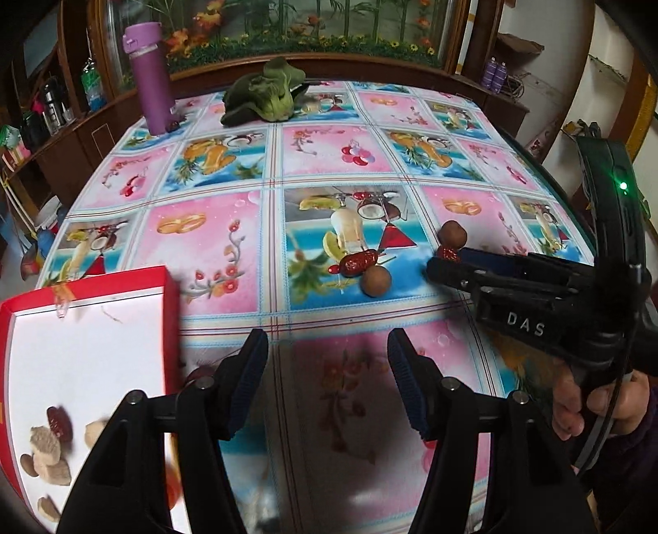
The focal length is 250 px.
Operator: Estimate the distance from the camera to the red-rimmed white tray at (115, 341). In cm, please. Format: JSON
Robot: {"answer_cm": 12.9}
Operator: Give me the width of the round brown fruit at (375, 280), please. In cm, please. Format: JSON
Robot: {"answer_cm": 2.1}
